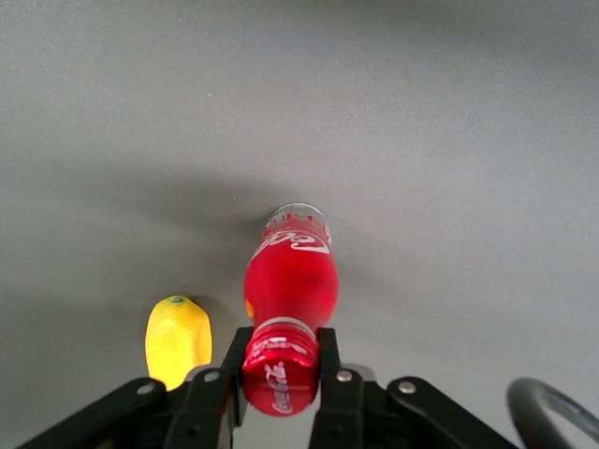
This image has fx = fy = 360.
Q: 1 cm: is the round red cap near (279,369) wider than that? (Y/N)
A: Y
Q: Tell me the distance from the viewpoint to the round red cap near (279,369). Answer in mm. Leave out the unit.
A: 113
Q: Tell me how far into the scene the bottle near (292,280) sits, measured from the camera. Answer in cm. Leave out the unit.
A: 15.8
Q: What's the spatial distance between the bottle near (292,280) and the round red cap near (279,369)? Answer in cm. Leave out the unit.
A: 5.0
